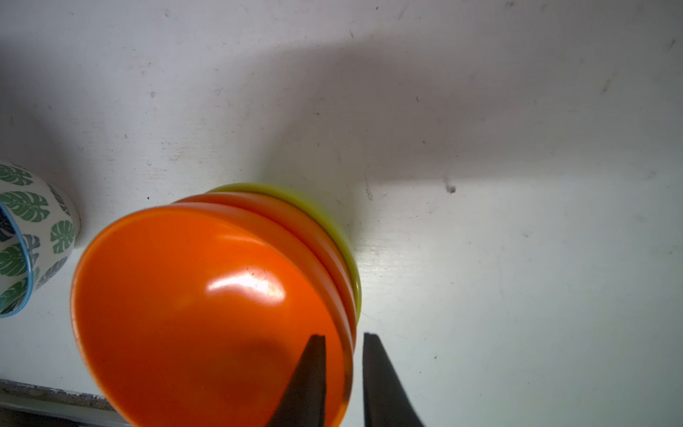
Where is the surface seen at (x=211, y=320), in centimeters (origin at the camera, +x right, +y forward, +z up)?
(-7.3, 13.3, -5.6)

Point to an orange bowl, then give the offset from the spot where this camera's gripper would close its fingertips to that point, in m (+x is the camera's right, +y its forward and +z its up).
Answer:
[206,307], offset (-0.076, 0.038, 0.001)

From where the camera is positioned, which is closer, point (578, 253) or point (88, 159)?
point (578, 253)

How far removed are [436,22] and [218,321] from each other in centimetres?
19.7

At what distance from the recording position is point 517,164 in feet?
0.477

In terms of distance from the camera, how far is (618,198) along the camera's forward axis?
0.142 meters

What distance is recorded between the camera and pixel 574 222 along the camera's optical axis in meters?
0.149

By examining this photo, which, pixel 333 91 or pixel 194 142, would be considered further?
pixel 194 142

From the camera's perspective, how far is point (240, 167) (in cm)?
17.2

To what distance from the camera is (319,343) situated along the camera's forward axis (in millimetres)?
88

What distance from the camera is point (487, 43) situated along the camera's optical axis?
0.431 feet

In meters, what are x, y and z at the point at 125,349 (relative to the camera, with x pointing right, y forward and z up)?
(-0.099, 0.110, -0.059)

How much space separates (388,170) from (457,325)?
0.401 feet

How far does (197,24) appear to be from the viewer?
0.493 feet

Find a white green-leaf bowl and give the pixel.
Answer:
[33,236]

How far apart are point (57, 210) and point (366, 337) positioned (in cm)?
24.3

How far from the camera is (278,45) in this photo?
14.7cm

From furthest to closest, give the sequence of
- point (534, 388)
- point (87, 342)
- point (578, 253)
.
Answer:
point (534, 388) → point (578, 253) → point (87, 342)

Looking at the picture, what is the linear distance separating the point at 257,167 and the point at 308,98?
5.7 centimetres
